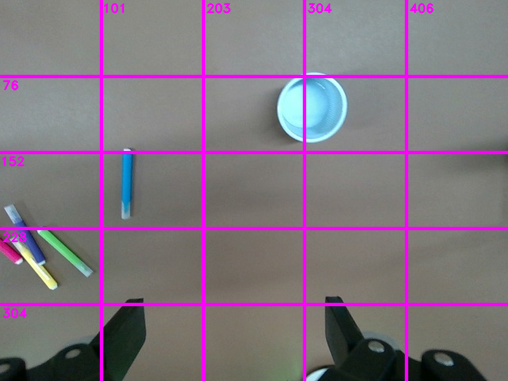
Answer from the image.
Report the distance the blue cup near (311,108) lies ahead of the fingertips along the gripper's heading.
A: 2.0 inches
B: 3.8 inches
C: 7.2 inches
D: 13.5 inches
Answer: D
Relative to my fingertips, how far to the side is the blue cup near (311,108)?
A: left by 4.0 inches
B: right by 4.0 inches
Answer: B
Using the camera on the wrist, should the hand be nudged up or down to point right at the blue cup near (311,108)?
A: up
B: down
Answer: A
